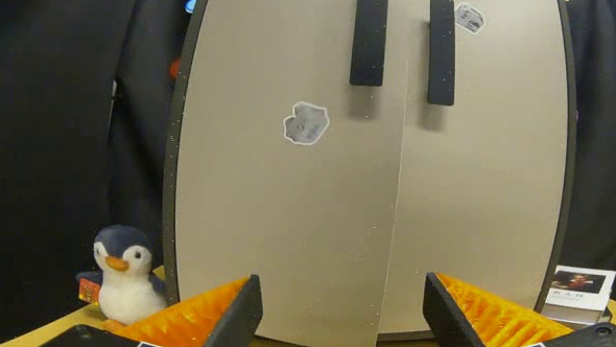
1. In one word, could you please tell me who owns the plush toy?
Unknown
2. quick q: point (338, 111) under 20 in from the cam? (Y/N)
Y
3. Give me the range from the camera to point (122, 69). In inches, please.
38.5
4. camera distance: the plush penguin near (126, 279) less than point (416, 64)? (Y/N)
N
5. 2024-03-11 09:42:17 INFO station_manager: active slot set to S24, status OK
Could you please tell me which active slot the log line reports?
Slot S24
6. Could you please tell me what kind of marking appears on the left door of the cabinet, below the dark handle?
A grey sticker-like patch with a white outline
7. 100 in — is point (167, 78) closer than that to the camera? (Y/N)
Y
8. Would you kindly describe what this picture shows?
A beige two-door cabinet with dark handles stands in front of black curtains, with a plush penguin at the lower left, a booklet or card at the lower right, and orange-padded gripper fingers at the bottom edge.
